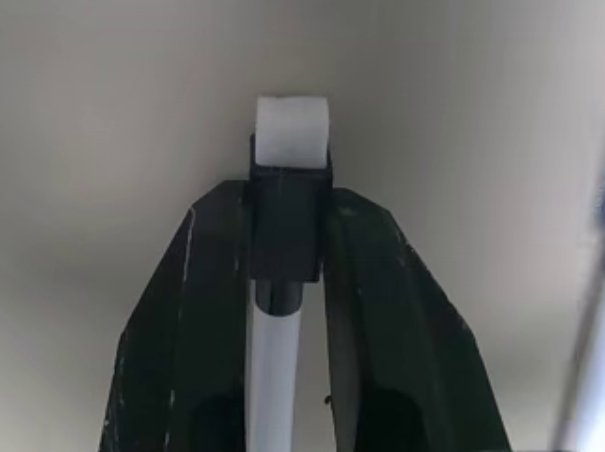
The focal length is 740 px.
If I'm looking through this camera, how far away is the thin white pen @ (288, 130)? around 12.3 centimetres
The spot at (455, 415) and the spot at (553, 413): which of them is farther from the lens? the spot at (553, 413)
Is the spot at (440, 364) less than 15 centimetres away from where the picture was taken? yes
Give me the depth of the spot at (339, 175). around 13.7 centimetres
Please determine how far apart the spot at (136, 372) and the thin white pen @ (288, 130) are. around 5.3 centimetres
